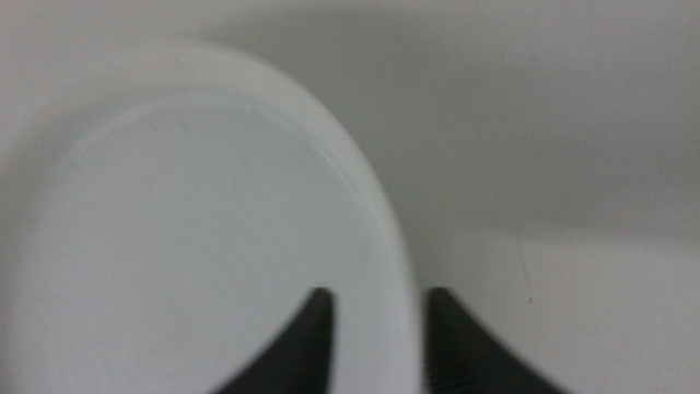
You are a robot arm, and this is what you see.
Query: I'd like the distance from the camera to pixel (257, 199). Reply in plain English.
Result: Pixel (257, 199) has a depth from the camera of 0.177 m.
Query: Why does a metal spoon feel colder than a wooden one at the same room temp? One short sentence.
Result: Metal conducts heat away from your hand faster than wood does.
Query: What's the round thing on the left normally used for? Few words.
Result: Holding or serving food
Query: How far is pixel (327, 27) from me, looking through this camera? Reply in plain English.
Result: Pixel (327, 27) lies at roughly 0.186 m from the camera.
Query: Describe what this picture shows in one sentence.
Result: A blurry close-up of a round white dish on a pale surface, with two dark gripper tips at the bottom edge and a soft shadow across the upper right.
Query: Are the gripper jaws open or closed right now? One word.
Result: Open
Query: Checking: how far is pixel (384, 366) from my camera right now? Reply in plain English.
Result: In this image, the depth of pixel (384, 366) is roughly 0.160 m.
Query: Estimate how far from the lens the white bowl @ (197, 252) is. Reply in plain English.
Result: In camera coordinates, the white bowl @ (197, 252) has a depth of 0.177 m.
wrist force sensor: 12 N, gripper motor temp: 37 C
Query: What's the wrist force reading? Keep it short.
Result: 12 N
